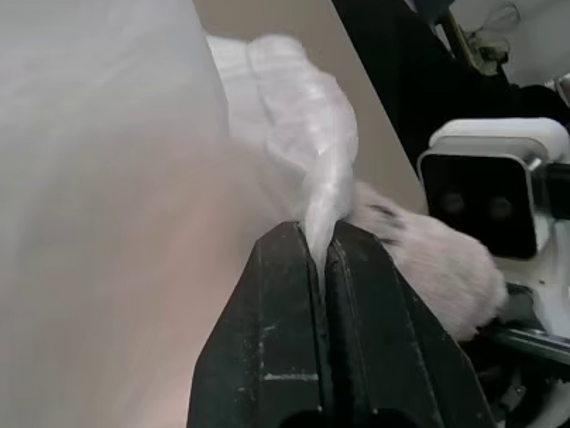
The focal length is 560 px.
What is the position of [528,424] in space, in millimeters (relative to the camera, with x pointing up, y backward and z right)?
(-68, -184, 79)

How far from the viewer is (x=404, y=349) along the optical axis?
2.58 inches

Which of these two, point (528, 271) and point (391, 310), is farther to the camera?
point (528, 271)

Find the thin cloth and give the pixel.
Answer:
(17, 147)

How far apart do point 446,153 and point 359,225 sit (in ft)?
0.301

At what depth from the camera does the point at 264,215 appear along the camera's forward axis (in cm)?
10.8

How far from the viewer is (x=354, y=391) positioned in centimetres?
6.2

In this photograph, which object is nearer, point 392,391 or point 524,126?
point 392,391

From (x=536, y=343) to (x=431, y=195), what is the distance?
0.059 m

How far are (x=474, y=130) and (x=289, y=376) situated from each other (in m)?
0.147

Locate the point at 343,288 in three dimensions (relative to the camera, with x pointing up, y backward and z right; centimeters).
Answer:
(-1.0, -7.4, 0.8)

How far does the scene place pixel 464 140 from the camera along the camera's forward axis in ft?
0.601

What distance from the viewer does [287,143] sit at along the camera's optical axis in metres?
0.108

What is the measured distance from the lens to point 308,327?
6.8 centimetres

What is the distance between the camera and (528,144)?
0.582ft

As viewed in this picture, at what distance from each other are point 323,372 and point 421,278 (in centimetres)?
5.2

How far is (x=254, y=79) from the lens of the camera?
0.119 metres
